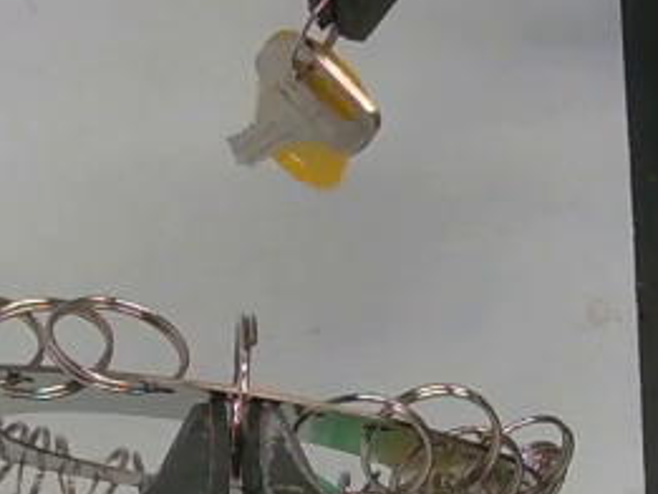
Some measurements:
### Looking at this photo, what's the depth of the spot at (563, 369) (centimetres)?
42.0 cm

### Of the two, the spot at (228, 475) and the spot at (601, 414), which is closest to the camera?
the spot at (228, 475)

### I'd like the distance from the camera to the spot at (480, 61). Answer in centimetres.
49.6 cm

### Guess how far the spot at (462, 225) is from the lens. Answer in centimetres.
45.2 cm

